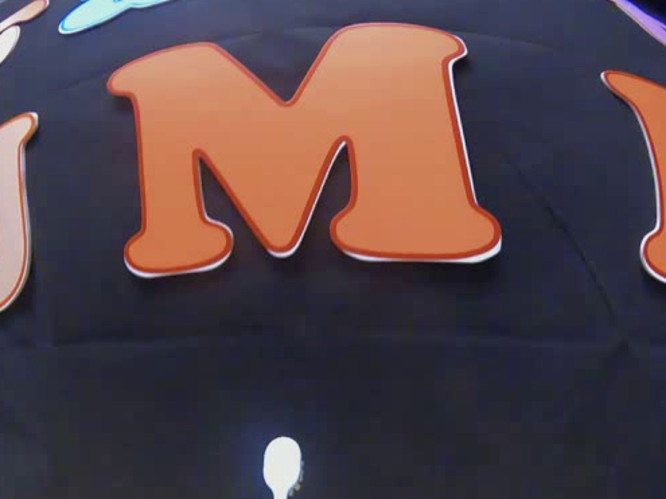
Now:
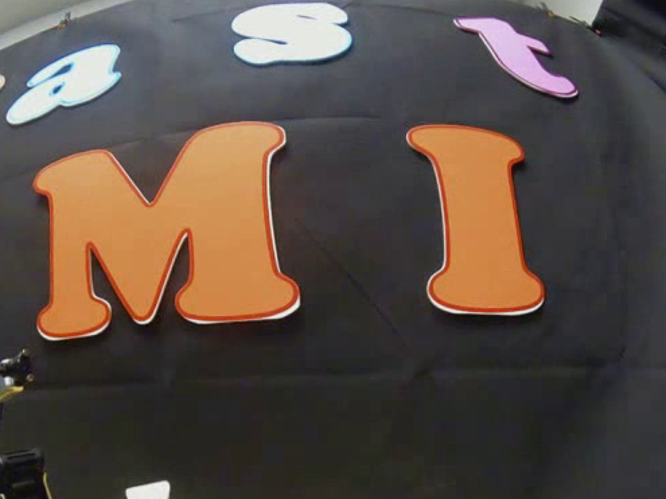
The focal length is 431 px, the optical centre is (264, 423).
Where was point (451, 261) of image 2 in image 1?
[664, 223]
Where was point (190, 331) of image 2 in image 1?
[348, 270]
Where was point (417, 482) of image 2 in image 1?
[589, 470]
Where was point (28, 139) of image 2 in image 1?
[92, 45]
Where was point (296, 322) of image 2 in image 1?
[489, 270]
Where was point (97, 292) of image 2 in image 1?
[212, 214]
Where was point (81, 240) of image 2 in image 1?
[184, 146]
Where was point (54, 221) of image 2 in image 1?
[142, 125]
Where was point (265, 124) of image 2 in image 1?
[433, 30]
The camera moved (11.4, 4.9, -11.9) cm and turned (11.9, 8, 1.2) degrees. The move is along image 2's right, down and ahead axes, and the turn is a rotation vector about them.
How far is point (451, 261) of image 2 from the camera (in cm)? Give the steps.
In image 1: (664, 223)
Lens distortion: too large to triangulate
Depth ≈ 45.1 cm
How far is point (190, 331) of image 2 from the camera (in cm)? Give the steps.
In image 1: (348, 270)
Lens distortion: too large to triangulate
Depth ≈ 52.1 cm
